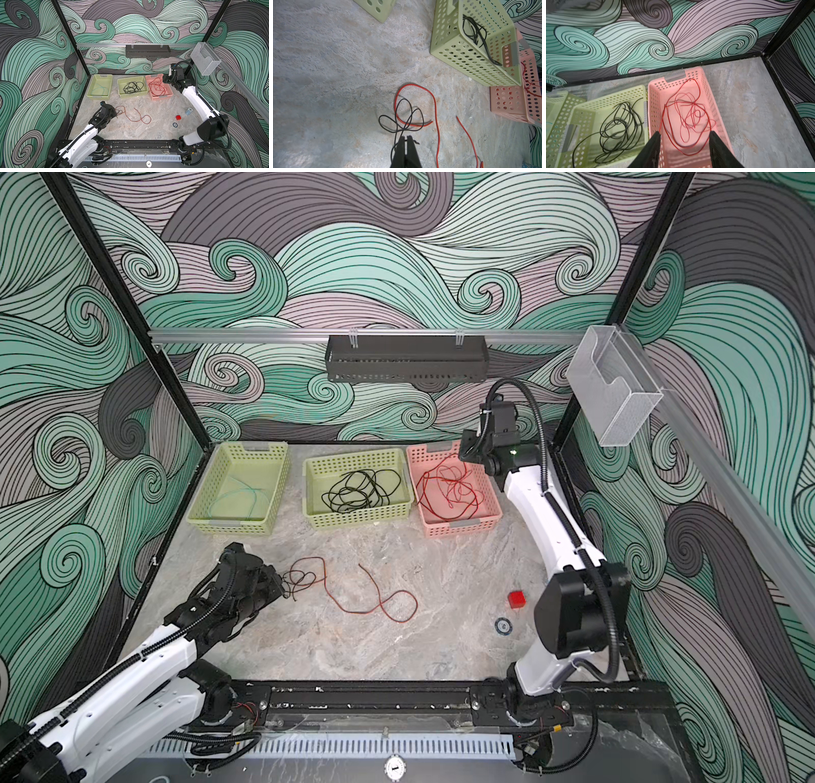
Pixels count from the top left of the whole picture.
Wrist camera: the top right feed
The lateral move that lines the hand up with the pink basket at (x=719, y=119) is 10.5 centimeters right.
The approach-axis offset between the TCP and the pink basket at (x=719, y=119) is 14.1 centimeters.
